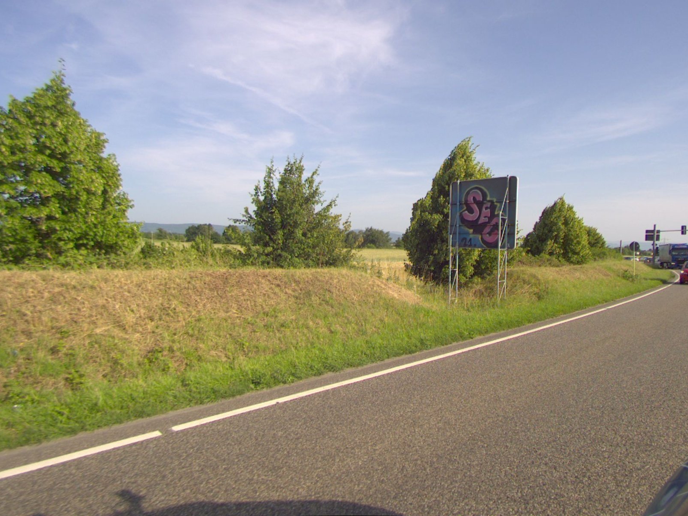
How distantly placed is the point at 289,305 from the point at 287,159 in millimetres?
4926

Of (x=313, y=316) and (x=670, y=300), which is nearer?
(x=313, y=316)

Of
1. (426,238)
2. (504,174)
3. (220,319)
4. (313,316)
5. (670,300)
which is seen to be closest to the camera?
(220,319)

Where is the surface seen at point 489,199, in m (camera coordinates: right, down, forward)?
(4.96, -1.92, 14.38)

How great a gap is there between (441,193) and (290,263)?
10.2 m

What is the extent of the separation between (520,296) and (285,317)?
9382 millimetres

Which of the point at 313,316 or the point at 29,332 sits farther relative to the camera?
the point at 313,316

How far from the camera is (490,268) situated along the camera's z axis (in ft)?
57.3

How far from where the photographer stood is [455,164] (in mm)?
19103

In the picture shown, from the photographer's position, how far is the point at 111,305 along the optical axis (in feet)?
19.5

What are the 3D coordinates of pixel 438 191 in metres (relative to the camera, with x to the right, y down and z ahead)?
(4.40, -2.94, 19.65)

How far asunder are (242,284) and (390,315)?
3.06 metres

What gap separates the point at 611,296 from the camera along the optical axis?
16.0m

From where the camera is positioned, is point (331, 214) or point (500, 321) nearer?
point (500, 321)

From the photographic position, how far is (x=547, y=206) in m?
31.4

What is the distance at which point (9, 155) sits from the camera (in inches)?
306

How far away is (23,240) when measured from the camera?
9368mm

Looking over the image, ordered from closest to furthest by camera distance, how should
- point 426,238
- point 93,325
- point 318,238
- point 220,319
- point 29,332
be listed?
1. point 29,332
2. point 93,325
3. point 220,319
4. point 318,238
5. point 426,238

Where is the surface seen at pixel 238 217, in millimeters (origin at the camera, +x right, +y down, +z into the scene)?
(-2979, -1090, 12070)

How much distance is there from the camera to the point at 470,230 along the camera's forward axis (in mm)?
14978

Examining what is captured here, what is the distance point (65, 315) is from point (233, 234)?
19.1 feet

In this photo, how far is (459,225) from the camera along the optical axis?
15.2 meters

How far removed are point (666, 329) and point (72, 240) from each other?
12.2 meters
